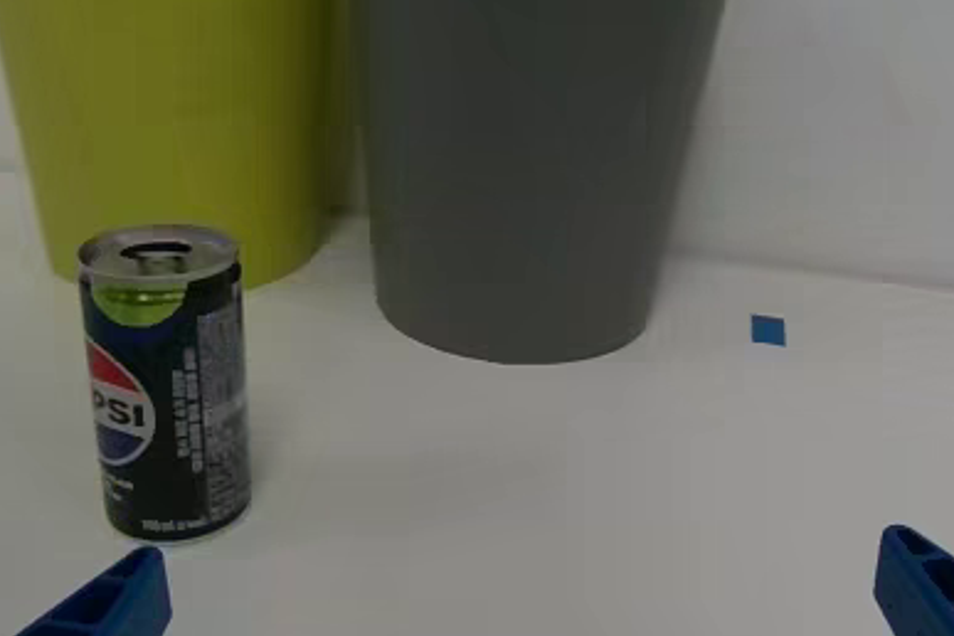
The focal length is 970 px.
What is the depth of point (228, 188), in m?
0.519
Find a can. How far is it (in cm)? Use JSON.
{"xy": [163, 329], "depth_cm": 30.9}
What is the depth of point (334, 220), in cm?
67.0
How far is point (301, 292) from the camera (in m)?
0.556
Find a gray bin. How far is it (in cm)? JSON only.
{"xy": [528, 104], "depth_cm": 43.0}
